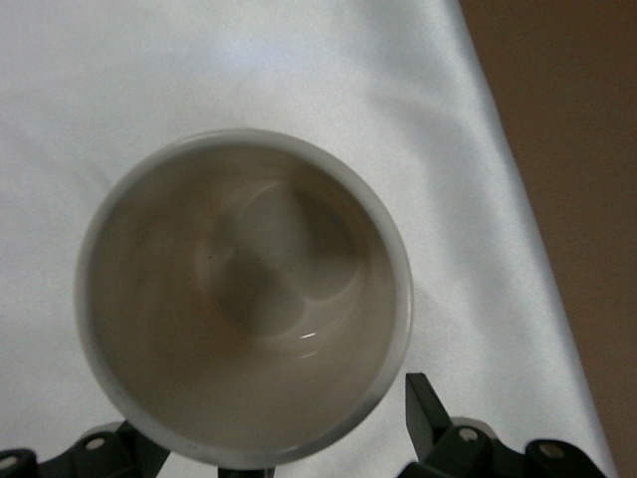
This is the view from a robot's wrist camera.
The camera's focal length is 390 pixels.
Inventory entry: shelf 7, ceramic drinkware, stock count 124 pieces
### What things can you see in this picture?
A mug, a pale cloth, black gripper fingers, a brown surface

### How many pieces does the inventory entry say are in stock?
124 pieces

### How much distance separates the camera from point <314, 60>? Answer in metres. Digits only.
0.185

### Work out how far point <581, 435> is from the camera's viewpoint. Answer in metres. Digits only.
0.194

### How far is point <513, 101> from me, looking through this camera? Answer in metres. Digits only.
0.183

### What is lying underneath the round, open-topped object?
A pale, slightly shiny cloth is under the mug.

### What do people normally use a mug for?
It is used for drinking hot drinks such as coffee or tea.

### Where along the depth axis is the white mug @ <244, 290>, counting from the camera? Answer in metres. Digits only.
0.180

